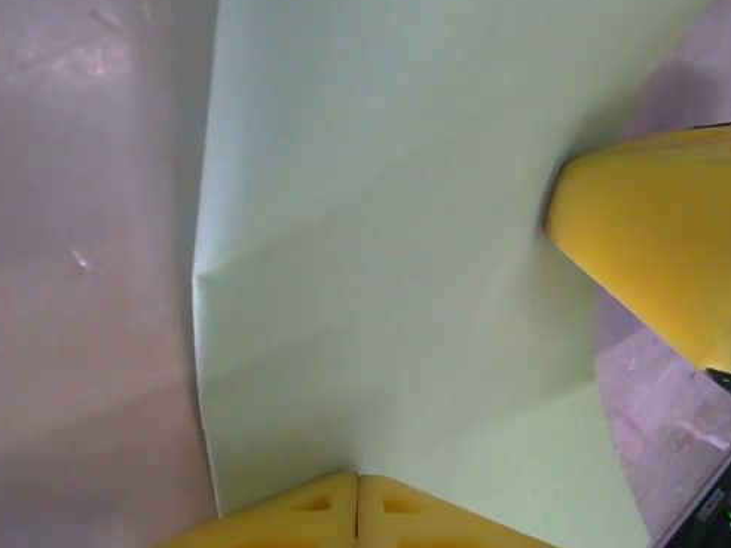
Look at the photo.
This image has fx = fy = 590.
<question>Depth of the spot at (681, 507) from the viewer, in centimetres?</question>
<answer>Maybe 33.0 centimetres.</answer>
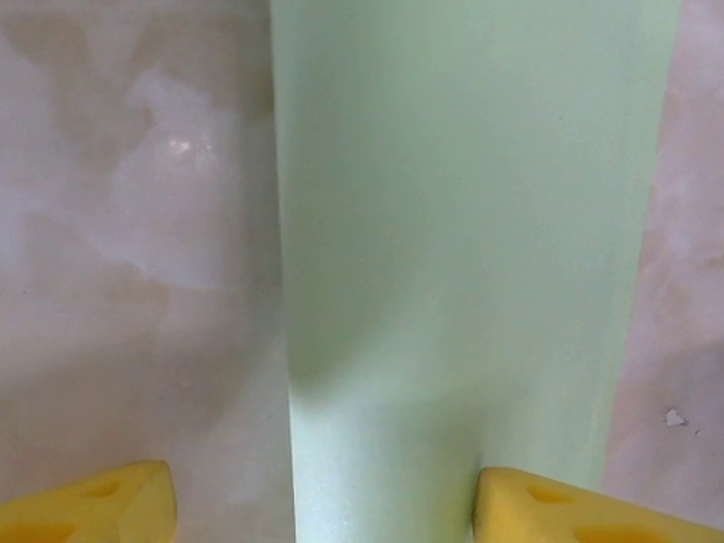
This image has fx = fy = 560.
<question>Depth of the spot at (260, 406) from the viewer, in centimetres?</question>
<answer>Maybe 9.9 centimetres.</answer>
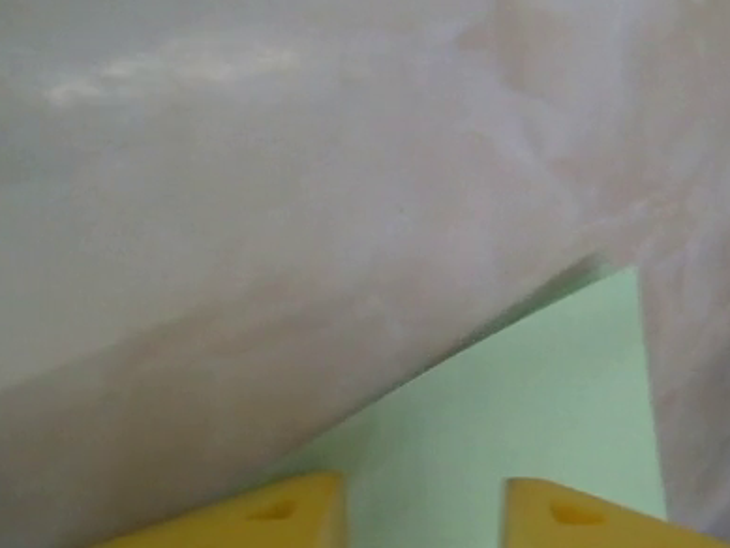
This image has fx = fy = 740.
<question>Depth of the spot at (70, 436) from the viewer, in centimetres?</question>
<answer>Maybe 7.4 centimetres.</answer>
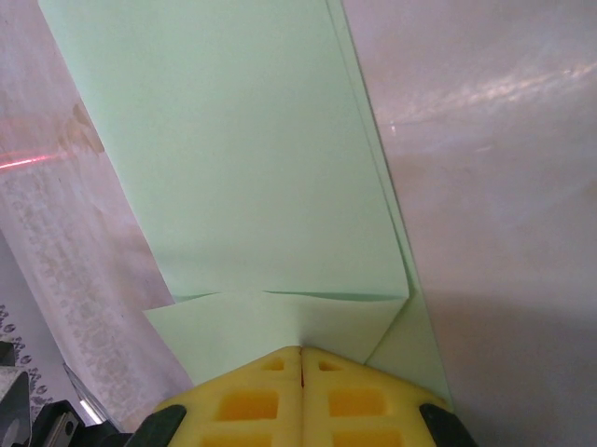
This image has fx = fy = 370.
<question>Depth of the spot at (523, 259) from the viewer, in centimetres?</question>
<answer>Maybe 4.9 centimetres.</answer>
